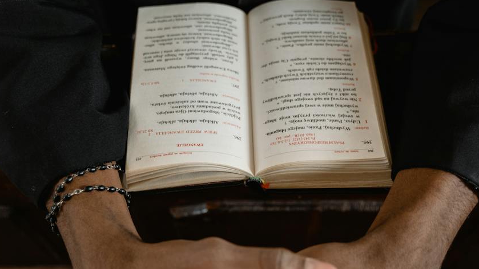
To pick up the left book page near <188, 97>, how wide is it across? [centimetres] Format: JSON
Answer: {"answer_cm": 10.3}
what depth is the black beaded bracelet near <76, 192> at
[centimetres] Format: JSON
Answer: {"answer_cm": 45.2}
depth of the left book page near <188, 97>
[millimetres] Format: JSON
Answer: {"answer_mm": 506}
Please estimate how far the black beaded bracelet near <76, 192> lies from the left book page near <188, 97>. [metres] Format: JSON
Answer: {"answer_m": 0.127}
